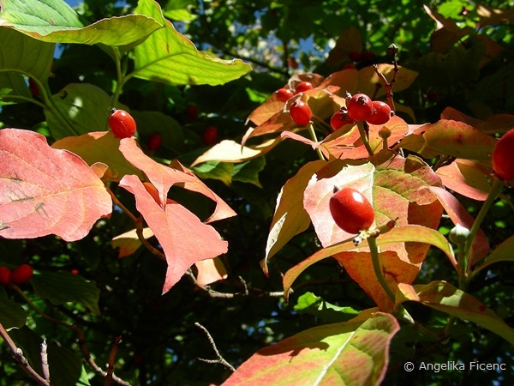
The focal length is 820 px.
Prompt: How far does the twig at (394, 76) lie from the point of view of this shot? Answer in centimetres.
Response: 31 centimeters

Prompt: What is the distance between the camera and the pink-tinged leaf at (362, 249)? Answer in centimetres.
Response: 26 centimeters

